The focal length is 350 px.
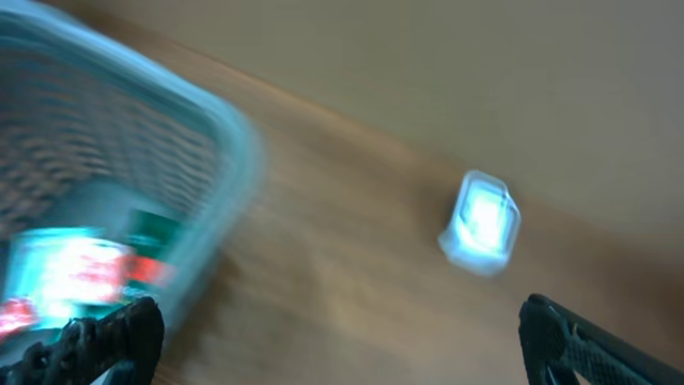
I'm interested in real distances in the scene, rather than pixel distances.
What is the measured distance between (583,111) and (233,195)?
20.46 inches

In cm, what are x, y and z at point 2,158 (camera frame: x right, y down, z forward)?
(-36.7, -3.7, 36.9)

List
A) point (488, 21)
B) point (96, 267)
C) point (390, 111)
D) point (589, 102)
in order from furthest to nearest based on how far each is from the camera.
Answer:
point (390, 111)
point (589, 102)
point (488, 21)
point (96, 267)

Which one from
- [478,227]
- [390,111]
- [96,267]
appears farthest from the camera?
[390,111]

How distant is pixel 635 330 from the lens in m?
0.647

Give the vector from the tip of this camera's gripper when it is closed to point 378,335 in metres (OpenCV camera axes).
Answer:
(0.054, 0.184, 0.435)

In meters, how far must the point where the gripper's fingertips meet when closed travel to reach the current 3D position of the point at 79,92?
0.409

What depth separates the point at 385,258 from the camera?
59.4 centimetres

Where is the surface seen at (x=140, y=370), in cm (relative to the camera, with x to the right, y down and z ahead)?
(-5.0, 4.3, 8.4)

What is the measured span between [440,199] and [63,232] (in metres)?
0.603

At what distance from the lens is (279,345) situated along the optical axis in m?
0.489

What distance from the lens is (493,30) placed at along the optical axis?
1.529 feet

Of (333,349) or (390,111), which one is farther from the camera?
(390,111)

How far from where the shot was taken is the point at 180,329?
1.534 feet

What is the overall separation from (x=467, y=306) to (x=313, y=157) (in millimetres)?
379

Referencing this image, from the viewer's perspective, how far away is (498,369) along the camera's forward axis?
1.801ft

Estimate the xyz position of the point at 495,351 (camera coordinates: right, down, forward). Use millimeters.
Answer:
(247, 258, 562)

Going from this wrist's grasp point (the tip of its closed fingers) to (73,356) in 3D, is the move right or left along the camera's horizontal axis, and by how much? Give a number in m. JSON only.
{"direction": "left", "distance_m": 0.050}

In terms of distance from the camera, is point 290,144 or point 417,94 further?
point 290,144

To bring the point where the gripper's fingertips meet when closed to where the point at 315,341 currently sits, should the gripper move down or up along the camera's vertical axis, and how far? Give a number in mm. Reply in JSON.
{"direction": "down", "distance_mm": 182}

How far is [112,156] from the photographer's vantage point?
44.3 cm

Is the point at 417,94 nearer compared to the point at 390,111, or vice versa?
the point at 417,94

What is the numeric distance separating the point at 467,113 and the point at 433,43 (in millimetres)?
142

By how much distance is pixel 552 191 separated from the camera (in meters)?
0.666

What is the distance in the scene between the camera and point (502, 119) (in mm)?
575

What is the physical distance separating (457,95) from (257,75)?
391 millimetres

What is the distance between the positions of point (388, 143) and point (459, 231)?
233 mm
